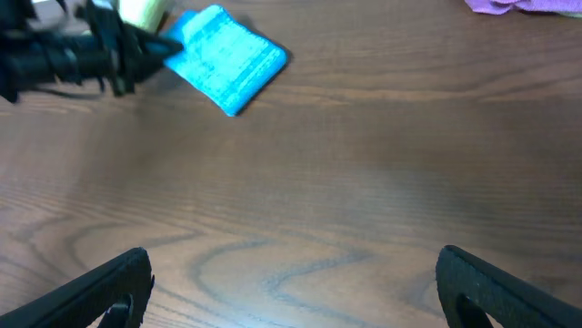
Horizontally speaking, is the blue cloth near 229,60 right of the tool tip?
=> No
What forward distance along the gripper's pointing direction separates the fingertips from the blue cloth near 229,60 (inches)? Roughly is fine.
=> Around 14 inches forward.
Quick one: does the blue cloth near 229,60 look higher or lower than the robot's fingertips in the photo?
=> In the photo, the blue cloth near 229,60 appears higher than the robot's fingertips.
